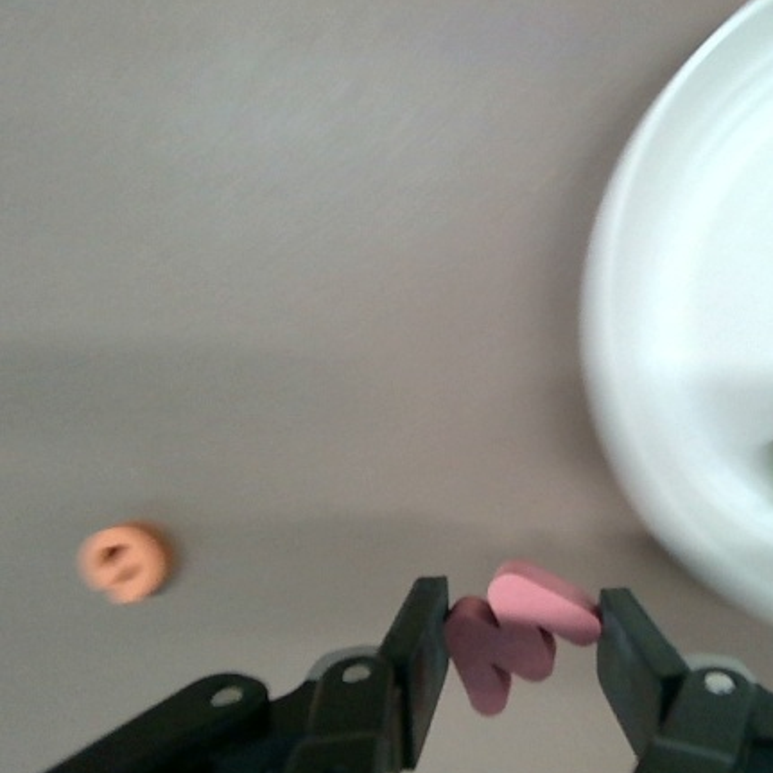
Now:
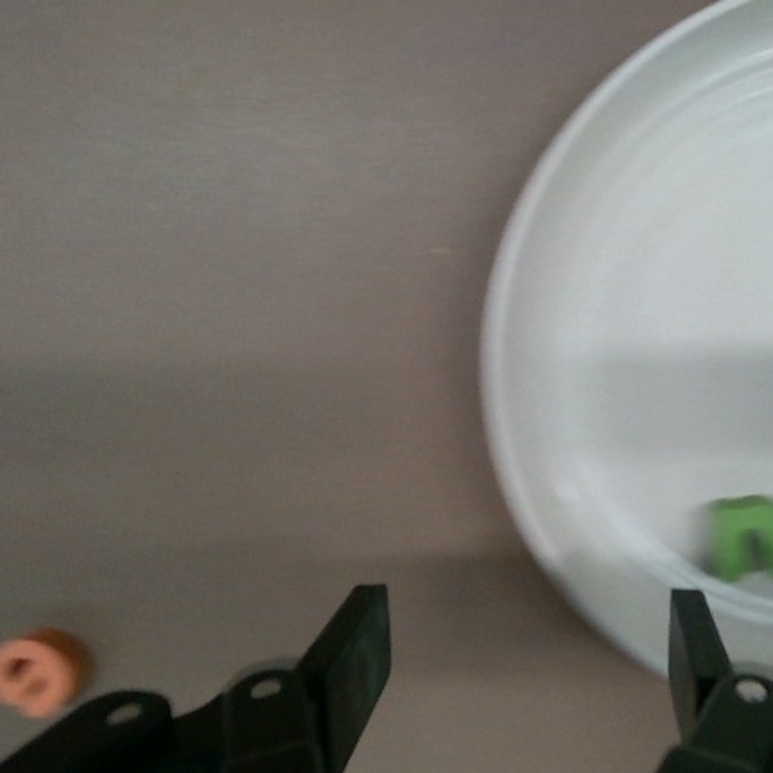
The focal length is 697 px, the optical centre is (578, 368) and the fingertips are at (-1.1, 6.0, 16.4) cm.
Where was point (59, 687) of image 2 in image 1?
[149, 576]
